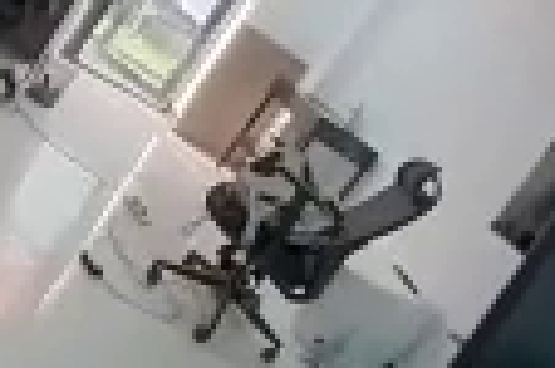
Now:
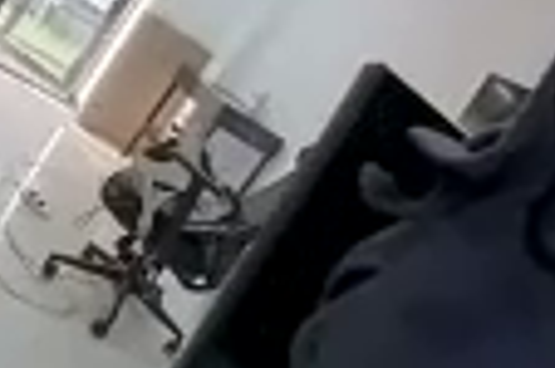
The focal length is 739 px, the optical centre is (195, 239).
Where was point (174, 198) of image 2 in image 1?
[278, 210]
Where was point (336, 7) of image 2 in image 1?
[431, 22]
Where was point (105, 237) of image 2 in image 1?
[207, 246]
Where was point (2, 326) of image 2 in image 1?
[105, 328]
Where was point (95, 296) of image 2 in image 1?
[197, 302]
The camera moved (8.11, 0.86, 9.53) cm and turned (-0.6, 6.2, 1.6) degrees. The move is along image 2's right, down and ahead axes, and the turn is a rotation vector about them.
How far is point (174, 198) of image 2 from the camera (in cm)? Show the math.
Match in image 1: (278, 210)
Lens distortion: small
With the camera's turn undone = (278, 210) rotated by (0.6, -6.2, -1.6) degrees = (197, 201)
Disparity in x = 197 − 174 = 23 px
Pixels from centre = 197 − 195 = 2 px
Depth = (focal length × move right − pixels from centre × move ahead) ÷ disparity = (739 × 8.11 − 2 × 9.53) ÷ 23 = (5993.29 − 19.06) ÷ 23 = 5974.23 ÷ 23 = 259.7 cm
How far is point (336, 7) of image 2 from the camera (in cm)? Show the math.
Match in image 1: (431, 22)
Lens distortion: too large to triangulate
Depth by eye ≈ 472.4 cm
